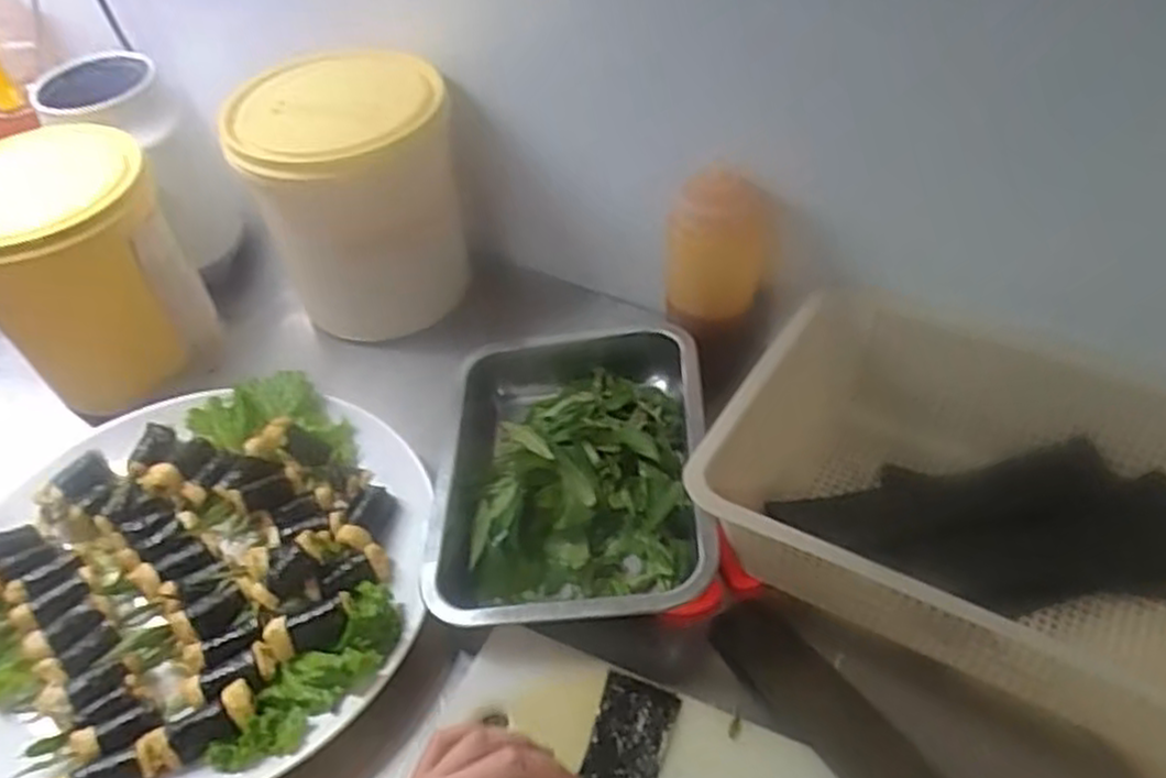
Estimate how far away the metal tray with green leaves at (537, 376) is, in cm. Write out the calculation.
Edges: (568, 335), (568, 622)
True span ≈ 21.3 cm
Span in the image = 622 − 335 = 287 px
Focal length ≈ 840 px
Depth = focal length × true span / span in the image = 840 × 21.3 / 287 = 62.3 cm
